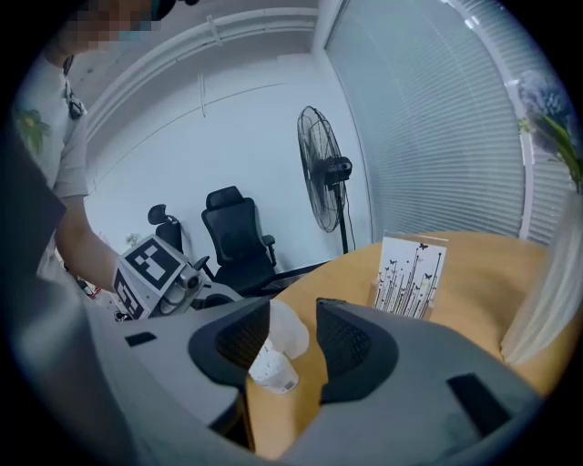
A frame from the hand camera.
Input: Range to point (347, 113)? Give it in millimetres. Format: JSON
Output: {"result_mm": 1035}
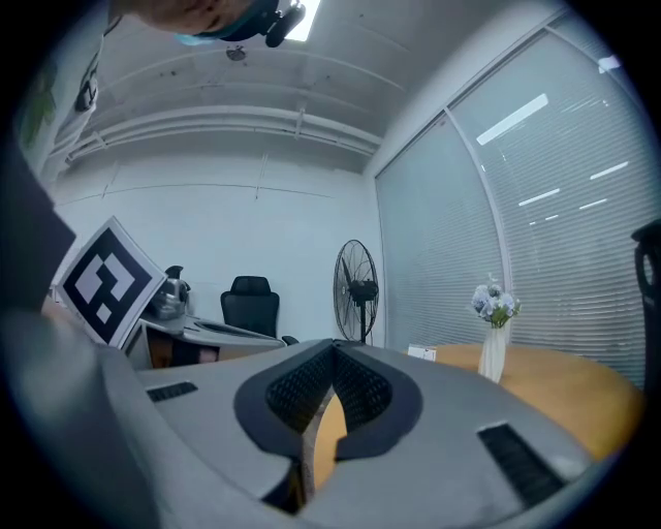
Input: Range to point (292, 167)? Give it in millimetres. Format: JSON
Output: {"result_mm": 1808}
